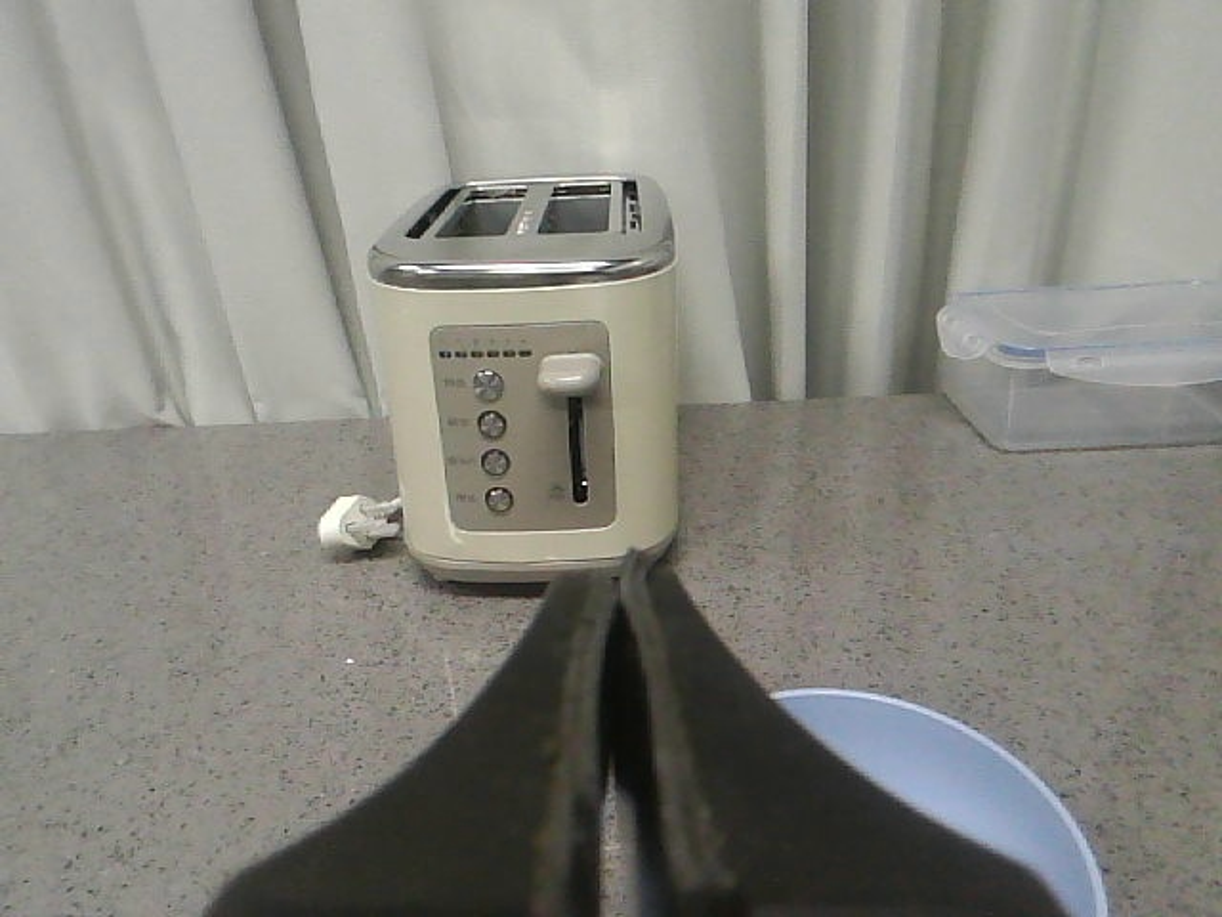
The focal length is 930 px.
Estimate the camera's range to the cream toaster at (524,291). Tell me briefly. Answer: The camera is separated from the cream toaster at (524,291) by 41.8cm.
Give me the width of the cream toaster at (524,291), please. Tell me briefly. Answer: From the image, the width of the cream toaster at (524,291) is estimated at 14.2cm.
